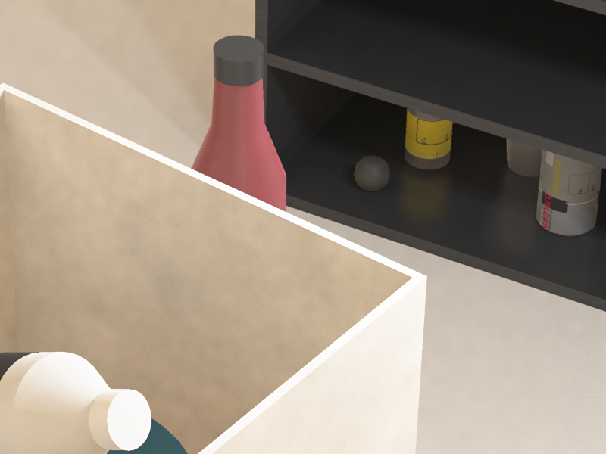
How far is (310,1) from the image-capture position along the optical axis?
274.0 centimetres

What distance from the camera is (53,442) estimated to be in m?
1.228

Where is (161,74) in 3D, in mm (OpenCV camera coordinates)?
(-170, -184, 2998)

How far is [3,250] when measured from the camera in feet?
4.927

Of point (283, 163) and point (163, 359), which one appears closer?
point (163, 359)

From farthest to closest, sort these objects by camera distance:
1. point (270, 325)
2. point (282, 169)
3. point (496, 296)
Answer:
1. point (496, 296)
2. point (282, 169)
3. point (270, 325)

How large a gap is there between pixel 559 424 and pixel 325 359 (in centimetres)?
126.9

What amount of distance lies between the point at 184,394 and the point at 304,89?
135.4 centimetres

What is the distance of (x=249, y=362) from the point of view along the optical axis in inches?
55.89

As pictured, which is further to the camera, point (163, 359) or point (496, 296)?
point (496, 296)

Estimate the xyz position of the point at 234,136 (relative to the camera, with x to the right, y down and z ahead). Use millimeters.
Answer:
(-41, -54, 1481)

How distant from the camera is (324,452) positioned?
128.4 cm

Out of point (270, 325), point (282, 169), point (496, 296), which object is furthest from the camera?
point (496, 296)

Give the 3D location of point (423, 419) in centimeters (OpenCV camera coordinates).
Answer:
(12.1, 19.3, 248.7)

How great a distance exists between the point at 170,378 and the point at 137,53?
62.87 inches

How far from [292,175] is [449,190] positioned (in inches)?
7.02

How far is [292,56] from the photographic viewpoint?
2674 millimetres

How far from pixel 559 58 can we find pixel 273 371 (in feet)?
4.370

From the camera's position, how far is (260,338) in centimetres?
140.4

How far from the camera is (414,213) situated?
108.26 inches

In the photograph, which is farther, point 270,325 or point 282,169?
point 282,169

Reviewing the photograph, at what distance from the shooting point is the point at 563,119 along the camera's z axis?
258.6 centimetres

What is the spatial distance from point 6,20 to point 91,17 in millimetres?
105
